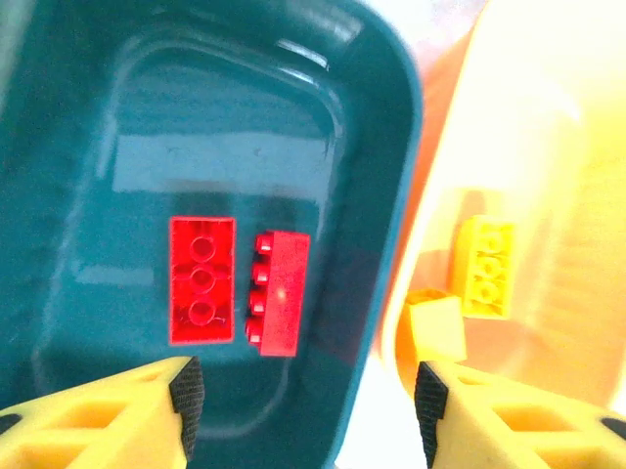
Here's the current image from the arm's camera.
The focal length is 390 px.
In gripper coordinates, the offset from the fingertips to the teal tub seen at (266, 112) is 1 inch to the left, 2 inches up and 6 inches forward.
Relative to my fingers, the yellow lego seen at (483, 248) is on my right.
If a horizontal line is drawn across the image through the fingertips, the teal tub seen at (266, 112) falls above it.
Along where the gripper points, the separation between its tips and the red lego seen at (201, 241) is 4 inches.
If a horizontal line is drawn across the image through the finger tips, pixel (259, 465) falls below it.
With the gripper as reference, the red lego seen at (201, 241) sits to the left.
